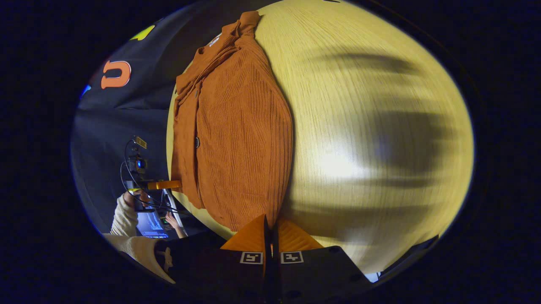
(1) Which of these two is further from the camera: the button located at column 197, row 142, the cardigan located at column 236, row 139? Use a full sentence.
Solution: Comparing the cardigan located at column 236, row 139 and the button located at column 197, row 142, the more distant object is the button.
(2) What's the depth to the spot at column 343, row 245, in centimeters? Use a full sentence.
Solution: Relative to the camera, the spot at column 343, row 245 sits at a depth of 9.0 cm.
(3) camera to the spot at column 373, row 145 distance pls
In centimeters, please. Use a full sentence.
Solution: The spot at column 373, row 145 has a depth from the camera of 7.8 cm.
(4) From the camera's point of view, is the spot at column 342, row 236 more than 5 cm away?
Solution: yes
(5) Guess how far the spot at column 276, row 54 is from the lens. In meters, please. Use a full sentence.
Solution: The spot at column 276, row 54 has a depth from the camera of 0.124 m.
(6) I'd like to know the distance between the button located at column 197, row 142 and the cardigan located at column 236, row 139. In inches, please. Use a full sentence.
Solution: The distance of the button located at column 197, row 142 from the cardigan located at column 236, row 139 is about 5.6 in.
